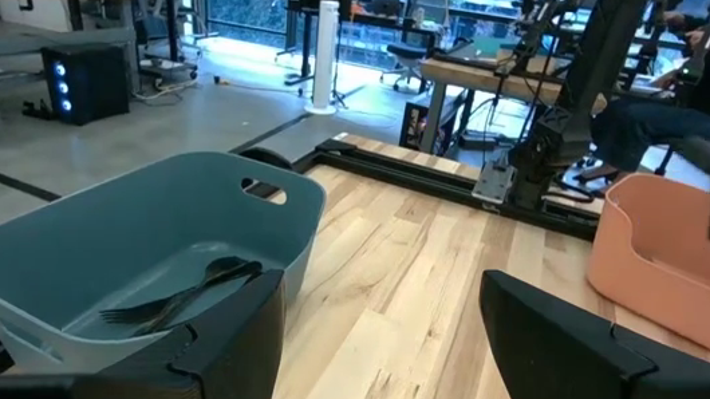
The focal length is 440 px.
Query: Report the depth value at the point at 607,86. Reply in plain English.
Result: It's about 0.59 m away.
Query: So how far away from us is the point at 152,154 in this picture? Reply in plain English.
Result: Roughly 2.59 m.
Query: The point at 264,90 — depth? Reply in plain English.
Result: Maybe 4.09 m.
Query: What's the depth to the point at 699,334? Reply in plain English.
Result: Depth: 0.47 m.
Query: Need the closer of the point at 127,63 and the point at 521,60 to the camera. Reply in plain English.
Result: The point at 521,60 is nearer the lens.
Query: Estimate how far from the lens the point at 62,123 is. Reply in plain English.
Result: 2.83 m or so.
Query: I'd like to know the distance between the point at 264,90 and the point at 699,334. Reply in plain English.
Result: That's roughly 4.00 m.
